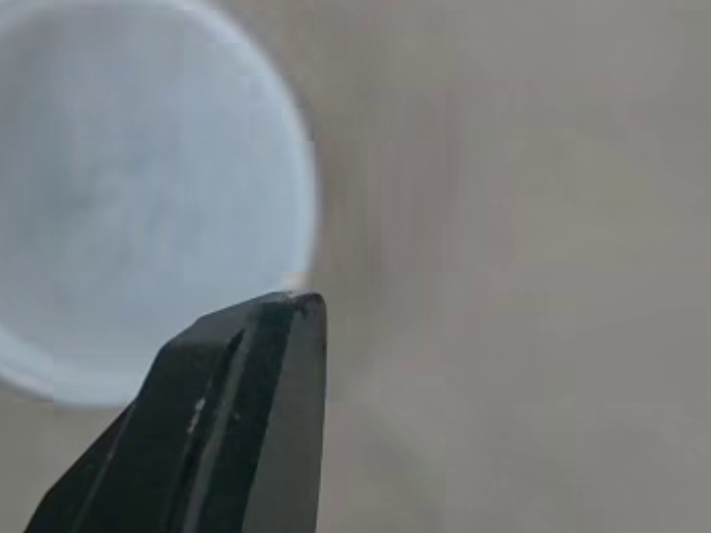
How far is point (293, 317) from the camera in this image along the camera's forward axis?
8.7cm

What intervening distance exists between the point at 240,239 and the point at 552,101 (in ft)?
0.170

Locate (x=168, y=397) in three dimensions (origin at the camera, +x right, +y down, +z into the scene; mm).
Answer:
(-16, 11, 71)

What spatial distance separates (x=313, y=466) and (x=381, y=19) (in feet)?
0.214

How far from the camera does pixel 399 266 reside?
123 millimetres

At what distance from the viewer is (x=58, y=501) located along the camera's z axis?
0.065 m

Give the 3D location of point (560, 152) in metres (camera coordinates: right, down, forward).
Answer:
(0.032, -0.018, 0.120)

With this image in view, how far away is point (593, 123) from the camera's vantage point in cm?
11.9

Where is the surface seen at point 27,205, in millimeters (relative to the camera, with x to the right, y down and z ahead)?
(-48, -9, 124)

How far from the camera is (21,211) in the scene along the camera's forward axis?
0.125 m

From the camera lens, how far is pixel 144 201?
0.405 feet

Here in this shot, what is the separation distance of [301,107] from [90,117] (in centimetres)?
3.1

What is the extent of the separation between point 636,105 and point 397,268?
4.4 cm

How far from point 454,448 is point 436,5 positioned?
2.69 inches

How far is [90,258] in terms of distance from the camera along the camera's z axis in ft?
0.411

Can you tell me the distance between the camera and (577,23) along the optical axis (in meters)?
0.117

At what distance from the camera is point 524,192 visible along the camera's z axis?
121 millimetres

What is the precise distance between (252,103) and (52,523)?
71 mm
